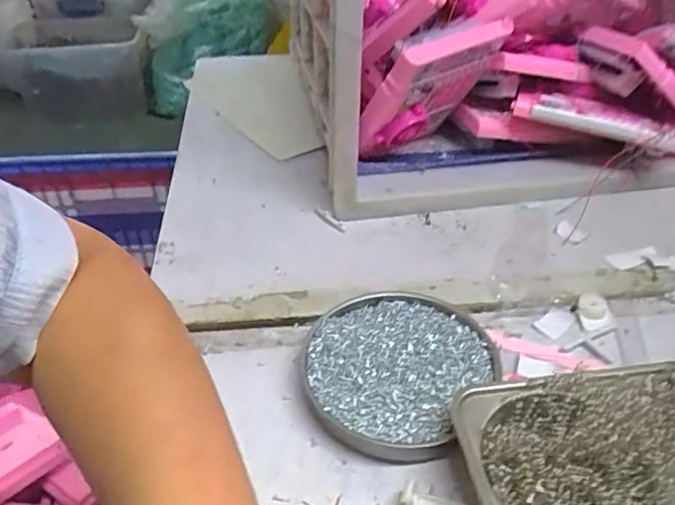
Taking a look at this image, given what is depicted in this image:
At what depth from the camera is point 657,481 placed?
31.4cm

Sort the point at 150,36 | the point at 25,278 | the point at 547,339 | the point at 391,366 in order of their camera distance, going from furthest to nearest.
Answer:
the point at 150,36, the point at 547,339, the point at 391,366, the point at 25,278

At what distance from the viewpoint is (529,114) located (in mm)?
590

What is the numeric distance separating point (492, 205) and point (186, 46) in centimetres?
178.3

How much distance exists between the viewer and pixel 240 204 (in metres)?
0.603

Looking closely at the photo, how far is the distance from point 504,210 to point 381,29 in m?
0.212

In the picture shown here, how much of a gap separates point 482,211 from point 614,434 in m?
0.294

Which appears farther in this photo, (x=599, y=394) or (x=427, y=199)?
(x=427, y=199)

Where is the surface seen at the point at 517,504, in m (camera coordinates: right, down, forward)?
(0.097, 0.137, 0.320)

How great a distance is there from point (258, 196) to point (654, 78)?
15.99 inches

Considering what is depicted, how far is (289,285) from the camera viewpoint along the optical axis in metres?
0.505

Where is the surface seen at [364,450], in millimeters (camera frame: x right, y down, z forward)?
(18, 128, 380)

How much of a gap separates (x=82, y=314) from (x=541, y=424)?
0.263 m

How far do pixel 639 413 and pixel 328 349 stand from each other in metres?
0.199

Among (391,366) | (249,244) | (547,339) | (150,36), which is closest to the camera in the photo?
(391,366)

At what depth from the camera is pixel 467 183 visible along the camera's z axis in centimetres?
58.9

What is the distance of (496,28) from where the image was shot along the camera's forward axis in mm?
536

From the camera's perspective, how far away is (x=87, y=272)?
303 mm

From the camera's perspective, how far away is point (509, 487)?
0.326 m

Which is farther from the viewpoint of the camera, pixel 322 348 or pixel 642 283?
pixel 642 283

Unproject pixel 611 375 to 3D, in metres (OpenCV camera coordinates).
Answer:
(0.175, 0.078, 0.376)

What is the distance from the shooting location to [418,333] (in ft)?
1.431

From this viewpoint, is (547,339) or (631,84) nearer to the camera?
(547,339)
